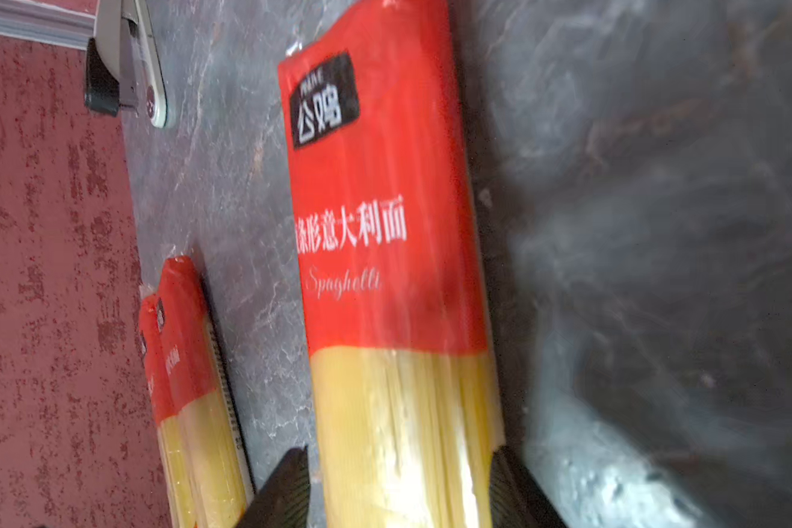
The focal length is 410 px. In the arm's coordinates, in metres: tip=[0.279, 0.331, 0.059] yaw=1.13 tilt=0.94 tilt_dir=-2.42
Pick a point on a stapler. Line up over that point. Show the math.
Stapler: pixel (121, 46)
Going straight down, the gripper lands at: (449, 435)
Error right in the image ≈ -0.403 m
Error up in the image ≈ 0.176 m
Image right, in the arm's axes = (cos(yaw), sin(yaw)) = (cos(1.13), sin(1.13)) = (0.427, 0.904)
Image up, in the arm's axes = (-sin(yaw), cos(yaw)) = (-0.904, 0.427)
Move = error right × image right + error up × image up = -0.403 × (0.427, 0.904) + 0.176 × (-0.904, 0.427) = (-0.331, -0.289) m
Target = tip + move = (0.279, 0.331) + (-0.331, -0.289) = (-0.052, 0.042) m
Length of the move = √((-0.331)² + (-0.289)²) = 0.439 m
Already lined up (within 0.02 m)? 0.439 ≥ 0.02, so no
